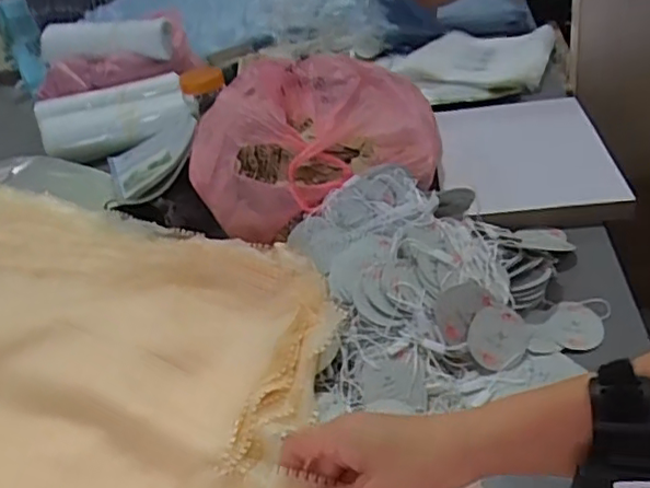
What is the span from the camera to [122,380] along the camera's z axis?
564mm

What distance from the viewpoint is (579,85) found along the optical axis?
0.947m

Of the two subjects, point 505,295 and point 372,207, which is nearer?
point 505,295

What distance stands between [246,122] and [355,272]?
21.7 cm

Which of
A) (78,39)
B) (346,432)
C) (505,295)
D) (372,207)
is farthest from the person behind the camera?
(78,39)

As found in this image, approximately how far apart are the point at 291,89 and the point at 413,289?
307mm

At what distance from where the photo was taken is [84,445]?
20.35 inches

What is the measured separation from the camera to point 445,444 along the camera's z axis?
0.410 meters

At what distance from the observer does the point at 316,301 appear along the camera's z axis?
595 millimetres

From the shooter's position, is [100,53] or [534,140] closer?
[534,140]

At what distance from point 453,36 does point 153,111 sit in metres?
0.480

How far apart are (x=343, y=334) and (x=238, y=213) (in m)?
0.201

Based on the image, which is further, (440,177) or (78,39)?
(78,39)

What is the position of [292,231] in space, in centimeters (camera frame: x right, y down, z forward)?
(-3.3, -1.3, 67.6)

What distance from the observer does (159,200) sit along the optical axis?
0.785 m

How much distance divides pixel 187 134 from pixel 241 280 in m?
0.308

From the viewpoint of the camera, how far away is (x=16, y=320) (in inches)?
25.01

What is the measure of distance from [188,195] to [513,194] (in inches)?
20.96

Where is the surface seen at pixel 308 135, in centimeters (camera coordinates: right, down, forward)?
(-1.8, -11.6, 70.2)

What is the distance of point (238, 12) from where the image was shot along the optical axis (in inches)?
51.20

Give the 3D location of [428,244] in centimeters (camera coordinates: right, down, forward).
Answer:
(9.4, 0.0, 59.6)

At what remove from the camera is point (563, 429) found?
391 mm

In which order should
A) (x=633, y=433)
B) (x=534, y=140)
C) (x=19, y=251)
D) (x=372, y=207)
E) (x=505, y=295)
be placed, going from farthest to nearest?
1. (x=534, y=140)
2. (x=19, y=251)
3. (x=372, y=207)
4. (x=505, y=295)
5. (x=633, y=433)
